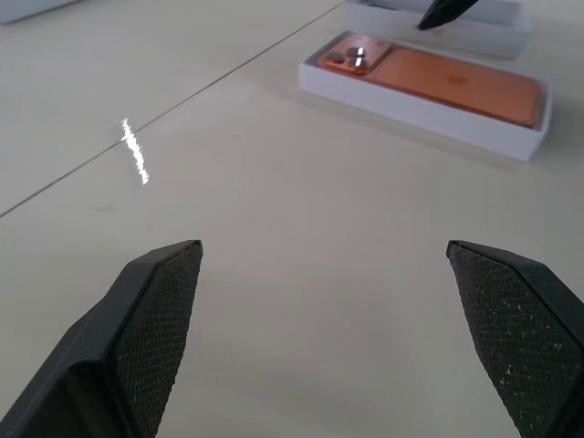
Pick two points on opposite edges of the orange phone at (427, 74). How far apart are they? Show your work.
Real size ~ 16.0 cm
Endpoints: (333, 48), (539, 105)
Size in the image = sqrt((539 - 333)**2 + (105 - 48)**2) = 214 px
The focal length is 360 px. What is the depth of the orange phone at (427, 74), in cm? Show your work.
Depth = focal length * real size / size in the image = 360 * 16.0 / 214 = 26.9 cm
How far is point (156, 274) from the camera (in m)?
0.074
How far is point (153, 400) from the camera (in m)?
0.068
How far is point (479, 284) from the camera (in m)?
0.085
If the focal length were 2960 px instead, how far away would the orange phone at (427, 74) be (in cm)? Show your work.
Depth = focal length * real size / size in the image = 2960 * 16.0 / 214 = 221.3 cm
